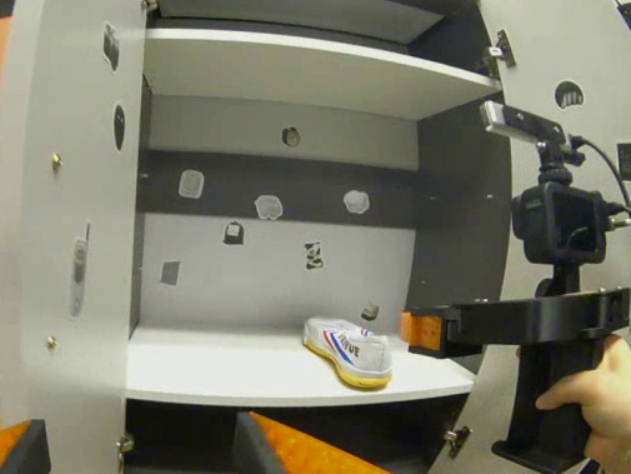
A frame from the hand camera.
Query: Let me know the depth of the spot at (289, 140).
Result: around 68.0cm
Query: How distant is the spot at (243, 100) from the spot at (384, 48)?
Result: around 34.0cm
Query: Find the real distance, not the image one, between the spot at (461, 123) and the spot at (223, 209).
Result: around 45.2cm
Query: What is the depth value of the spot at (243, 100)?
Result: around 64.1cm
Query: Which is nearest the camera out of the spot at (74, 438) and the spot at (461, 123)?
Result: the spot at (74, 438)
Query: What distance separates the spot at (223, 209) from the camera?
Result: around 66.4cm
Query: distance camera the spot at (301, 26)
Result: around 67.8cm
Query: What distance separates the spot at (384, 48) from the camera?
Result: around 73.5cm
